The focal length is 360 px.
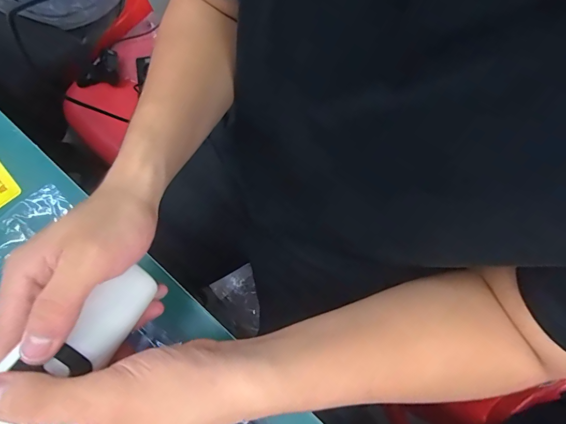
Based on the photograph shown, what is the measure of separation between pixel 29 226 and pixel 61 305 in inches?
8.47

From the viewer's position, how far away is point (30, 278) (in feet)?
0.599

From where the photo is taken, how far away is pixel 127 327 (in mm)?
216

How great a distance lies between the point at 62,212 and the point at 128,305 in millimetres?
190

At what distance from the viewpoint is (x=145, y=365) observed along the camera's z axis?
0.578 ft

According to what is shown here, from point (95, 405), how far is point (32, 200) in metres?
0.274

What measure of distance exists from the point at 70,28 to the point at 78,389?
681 mm

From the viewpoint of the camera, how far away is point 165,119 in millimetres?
266

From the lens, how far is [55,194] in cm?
34.7

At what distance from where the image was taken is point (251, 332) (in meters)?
0.922

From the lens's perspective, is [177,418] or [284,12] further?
[284,12]

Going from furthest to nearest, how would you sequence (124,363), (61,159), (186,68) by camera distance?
1. (61,159)
2. (186,68)
3. (124,363)

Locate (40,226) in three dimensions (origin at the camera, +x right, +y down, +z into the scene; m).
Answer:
(-0.245, 0.014, 0.337)

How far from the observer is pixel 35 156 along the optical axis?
1.179 ft

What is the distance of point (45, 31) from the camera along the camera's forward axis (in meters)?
0.578

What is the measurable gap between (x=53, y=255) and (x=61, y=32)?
1.979 ft

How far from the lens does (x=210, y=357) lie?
0.664ft

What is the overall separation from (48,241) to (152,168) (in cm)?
8.2

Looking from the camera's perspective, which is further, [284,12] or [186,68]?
[186,68]

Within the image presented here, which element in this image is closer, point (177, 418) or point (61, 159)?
point (177, 418)

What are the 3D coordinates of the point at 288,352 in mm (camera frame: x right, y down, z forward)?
(2, 89, 225)

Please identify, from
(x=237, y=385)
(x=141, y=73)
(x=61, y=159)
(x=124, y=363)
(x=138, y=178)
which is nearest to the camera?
(x=124, y=363)

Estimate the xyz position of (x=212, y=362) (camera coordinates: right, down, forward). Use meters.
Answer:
(-0.041, 0.085, 0.198)
